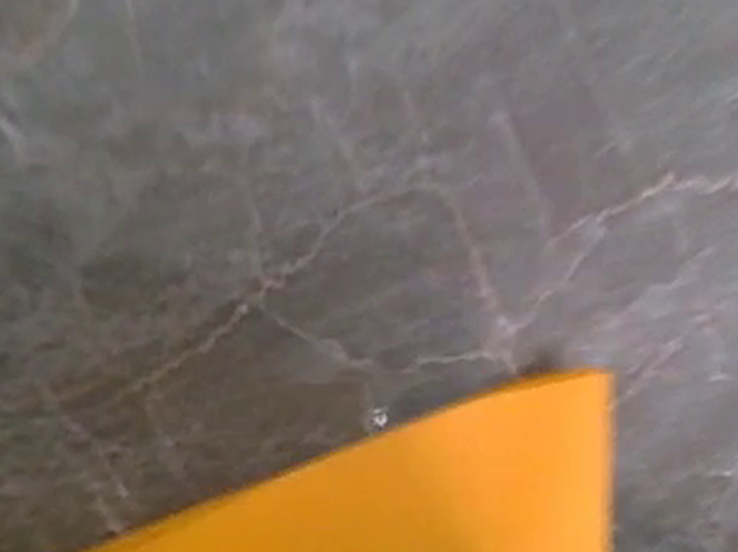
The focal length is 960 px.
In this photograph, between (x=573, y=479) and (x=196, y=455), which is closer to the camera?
(x=196, y=455)

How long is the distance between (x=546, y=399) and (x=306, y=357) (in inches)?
1.00

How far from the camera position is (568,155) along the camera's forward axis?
0.082m

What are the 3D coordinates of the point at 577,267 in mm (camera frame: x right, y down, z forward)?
(19, -1, 86)

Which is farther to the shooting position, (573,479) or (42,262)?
(573,479)

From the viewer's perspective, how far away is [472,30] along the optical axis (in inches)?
2.90

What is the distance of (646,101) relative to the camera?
3.32 inches

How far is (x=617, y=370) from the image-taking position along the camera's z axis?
9.3 centimetres

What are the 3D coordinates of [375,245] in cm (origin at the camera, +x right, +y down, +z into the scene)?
(0.1, -0.2, 7.5)

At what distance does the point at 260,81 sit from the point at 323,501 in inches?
1.34

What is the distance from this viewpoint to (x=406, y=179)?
7.5 cm

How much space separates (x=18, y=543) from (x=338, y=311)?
28 mm

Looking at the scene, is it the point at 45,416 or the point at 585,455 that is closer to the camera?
the point at 45,416

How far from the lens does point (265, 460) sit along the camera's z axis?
75 millimetres

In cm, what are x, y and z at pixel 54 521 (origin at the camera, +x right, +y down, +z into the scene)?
(-2.2, 1.7, 6.8)

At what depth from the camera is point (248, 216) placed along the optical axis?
6.9 centimetres

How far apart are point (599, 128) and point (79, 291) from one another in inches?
1.77

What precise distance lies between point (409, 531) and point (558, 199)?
3.2cm

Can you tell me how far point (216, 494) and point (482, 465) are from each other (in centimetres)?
2.5

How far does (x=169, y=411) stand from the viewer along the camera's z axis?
2.76 inches

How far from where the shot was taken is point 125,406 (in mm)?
68
